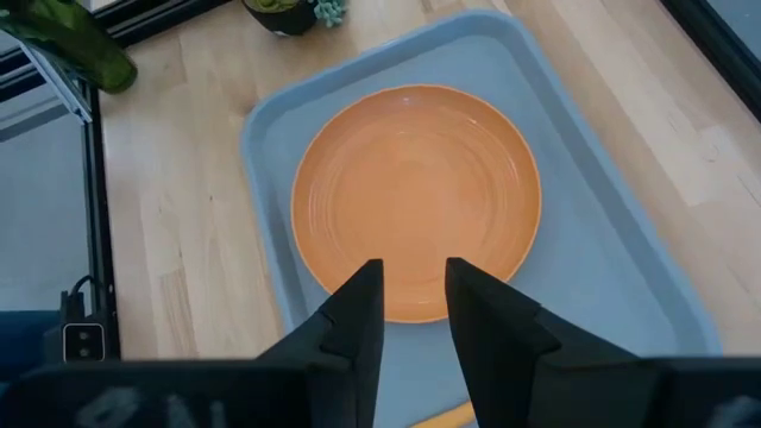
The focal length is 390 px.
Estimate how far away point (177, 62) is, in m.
0.553
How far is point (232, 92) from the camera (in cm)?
51.5
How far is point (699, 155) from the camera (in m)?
0.373
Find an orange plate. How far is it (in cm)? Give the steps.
Pixel: (419, 190)
Edges: (308, 265), (521, 135)
Size in the image = sqrt((521 - 308)**2 + (265 - 135)**2) = 250 px
True size ~ 24.9 cm
Depth = focal length * true size / size in the image = 390 * 24.9 / 250 = 38.8 cm
